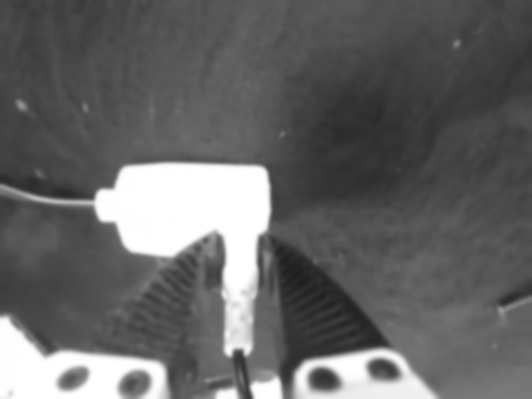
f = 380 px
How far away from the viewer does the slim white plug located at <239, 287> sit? 0.118 m
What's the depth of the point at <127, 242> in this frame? 0.138 m
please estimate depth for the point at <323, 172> 0.127 m
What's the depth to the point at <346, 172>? 0.127 m
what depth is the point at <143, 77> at 0.104 m
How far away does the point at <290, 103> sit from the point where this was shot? 0.109 m
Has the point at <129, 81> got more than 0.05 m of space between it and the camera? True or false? true
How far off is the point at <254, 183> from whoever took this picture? 0.125 m
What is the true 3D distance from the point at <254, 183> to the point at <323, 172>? 0.023 m
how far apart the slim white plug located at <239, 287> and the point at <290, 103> 0.059 m
